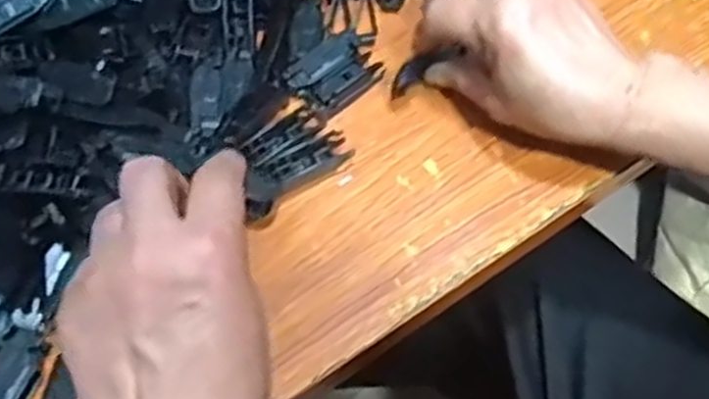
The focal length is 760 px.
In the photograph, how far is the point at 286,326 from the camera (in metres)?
0.389

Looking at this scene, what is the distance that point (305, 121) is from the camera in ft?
1.430

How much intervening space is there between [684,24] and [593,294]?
7.87 inches

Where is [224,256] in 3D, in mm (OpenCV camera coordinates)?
(-49, 21, 324)

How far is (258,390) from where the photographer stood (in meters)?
0.330

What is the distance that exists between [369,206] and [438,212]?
0.038 metres

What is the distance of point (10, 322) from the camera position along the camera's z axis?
1.298 ft

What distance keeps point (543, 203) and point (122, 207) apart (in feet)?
0.684

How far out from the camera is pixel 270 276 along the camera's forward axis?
0.401 m

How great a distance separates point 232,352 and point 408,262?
115 millimetres

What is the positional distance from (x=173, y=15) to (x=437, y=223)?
0.619 feet

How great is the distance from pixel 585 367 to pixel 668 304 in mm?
80

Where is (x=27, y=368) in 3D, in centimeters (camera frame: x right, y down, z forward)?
(-14.3, 7.3, 39.1)

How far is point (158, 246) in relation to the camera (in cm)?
32.1

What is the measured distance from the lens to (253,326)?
0.332 m

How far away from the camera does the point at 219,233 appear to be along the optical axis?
1.068 ft

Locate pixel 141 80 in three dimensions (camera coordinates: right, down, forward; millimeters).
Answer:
(-104, -62, 405)

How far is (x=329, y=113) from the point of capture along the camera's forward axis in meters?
0.437
